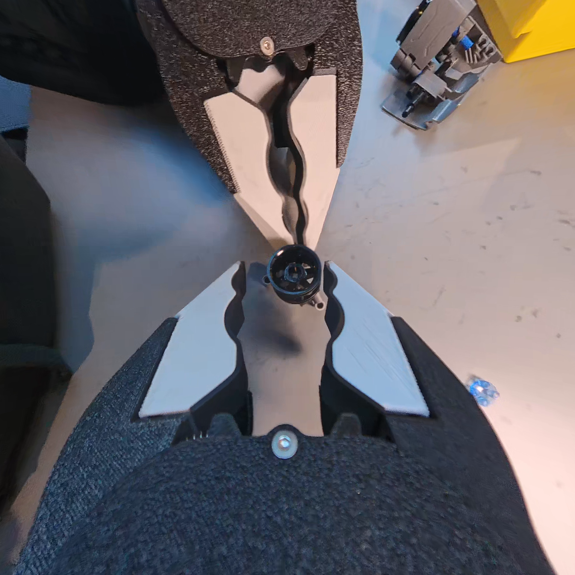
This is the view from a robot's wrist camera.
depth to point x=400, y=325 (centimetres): 8.9
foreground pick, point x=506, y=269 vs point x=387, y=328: point x=387, y=328
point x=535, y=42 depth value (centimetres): 18.7
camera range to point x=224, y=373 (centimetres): 7.1
